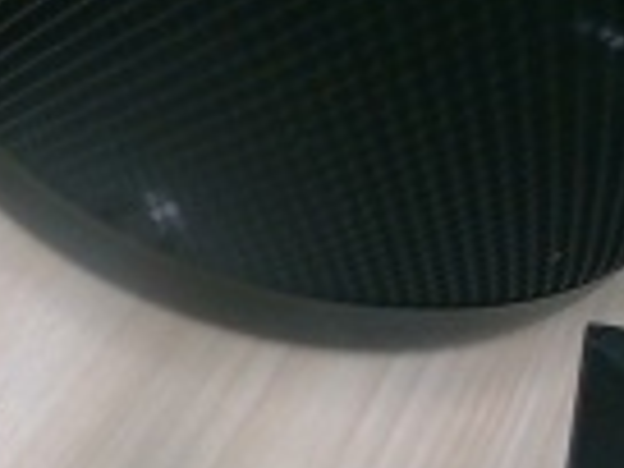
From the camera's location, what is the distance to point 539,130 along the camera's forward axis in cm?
14.9

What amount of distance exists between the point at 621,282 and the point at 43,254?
123mm

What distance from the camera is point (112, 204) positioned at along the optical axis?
16.1cm

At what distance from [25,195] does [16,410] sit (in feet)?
0.148

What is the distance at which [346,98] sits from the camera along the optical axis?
144mm

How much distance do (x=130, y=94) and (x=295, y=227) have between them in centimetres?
3.4

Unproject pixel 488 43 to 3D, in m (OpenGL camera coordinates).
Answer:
(0.022, 0.025, -0.137)

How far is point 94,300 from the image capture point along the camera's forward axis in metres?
0.174

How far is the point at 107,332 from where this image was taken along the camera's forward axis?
0.561 ft

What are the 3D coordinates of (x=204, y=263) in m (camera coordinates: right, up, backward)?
(-0.019, -0.005, -0.167)

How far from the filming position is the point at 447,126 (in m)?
0.147

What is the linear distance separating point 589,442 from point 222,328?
0.092 m

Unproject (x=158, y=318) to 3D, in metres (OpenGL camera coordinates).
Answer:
(-0.028, -0.015, -0.176)

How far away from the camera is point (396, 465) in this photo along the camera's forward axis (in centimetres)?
17.5

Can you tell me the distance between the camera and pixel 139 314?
17.5cm

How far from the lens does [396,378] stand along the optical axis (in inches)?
7.34

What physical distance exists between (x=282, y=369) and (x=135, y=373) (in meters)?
0.027
